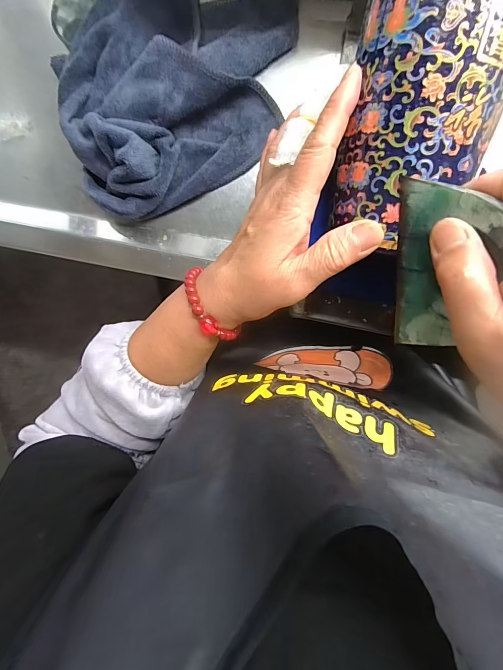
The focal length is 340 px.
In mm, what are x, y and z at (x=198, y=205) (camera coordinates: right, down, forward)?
(-49, -121, 306)

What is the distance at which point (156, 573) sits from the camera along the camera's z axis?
151 millimetres

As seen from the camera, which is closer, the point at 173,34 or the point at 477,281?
the point at 477,281

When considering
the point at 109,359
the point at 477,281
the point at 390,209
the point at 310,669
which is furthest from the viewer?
the point at 109,359

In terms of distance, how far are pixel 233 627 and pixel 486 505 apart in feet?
0.424

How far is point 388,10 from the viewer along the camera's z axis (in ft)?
0.517

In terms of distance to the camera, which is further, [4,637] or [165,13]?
[165,13]

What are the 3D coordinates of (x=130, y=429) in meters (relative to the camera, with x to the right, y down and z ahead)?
(-0.092, 0.071, 0.263)

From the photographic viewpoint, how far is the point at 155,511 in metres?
0.173

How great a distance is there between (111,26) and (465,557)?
0.427 metres

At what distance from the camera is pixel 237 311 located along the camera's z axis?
21.5 centimetres

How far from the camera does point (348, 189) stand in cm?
19.4

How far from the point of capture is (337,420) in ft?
0.647

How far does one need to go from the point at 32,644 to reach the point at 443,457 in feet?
0.666

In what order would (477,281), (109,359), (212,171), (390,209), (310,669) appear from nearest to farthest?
(310,669) → (477,281) → (390,209) → (109,359) → (212,171)

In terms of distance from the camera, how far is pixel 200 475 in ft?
0.599

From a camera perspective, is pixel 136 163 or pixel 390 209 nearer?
pixel 390 209

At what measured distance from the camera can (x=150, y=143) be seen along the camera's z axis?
0.903 ft

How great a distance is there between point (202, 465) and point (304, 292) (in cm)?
11.1

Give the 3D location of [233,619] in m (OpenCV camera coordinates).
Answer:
(-0.007, 0.106, 0.135)

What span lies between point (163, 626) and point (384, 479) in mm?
113

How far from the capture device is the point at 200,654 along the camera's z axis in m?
0.129

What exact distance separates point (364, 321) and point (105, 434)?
22.7 centimetres
